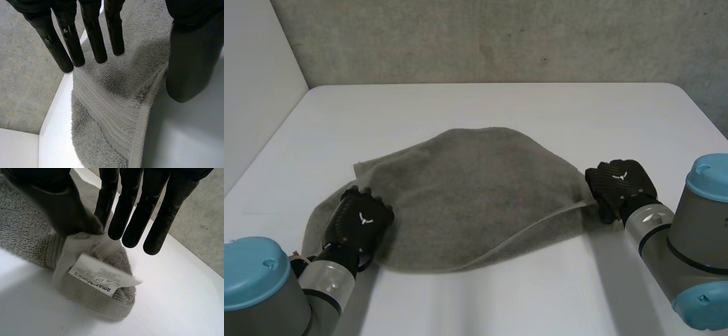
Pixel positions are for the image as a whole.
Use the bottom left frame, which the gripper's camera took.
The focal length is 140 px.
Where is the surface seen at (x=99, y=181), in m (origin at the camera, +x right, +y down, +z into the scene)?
(-0.054, -0.326, 0.641)

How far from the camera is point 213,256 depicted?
0.581 meters

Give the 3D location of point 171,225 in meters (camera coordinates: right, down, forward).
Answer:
(0.274, -0.111, 0.614)

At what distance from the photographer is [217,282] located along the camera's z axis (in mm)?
473

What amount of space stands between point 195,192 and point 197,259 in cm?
26.9

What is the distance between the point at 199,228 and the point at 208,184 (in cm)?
16.5

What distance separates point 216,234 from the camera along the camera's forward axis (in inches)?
21.77

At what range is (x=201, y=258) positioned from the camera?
603mm

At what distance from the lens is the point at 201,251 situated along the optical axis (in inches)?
23.40

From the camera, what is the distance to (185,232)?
23.60 inches

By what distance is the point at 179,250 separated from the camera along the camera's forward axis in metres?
0.510

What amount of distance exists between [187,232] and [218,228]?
112mm

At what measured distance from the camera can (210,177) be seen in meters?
0.506

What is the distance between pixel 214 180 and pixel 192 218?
14.8 cm
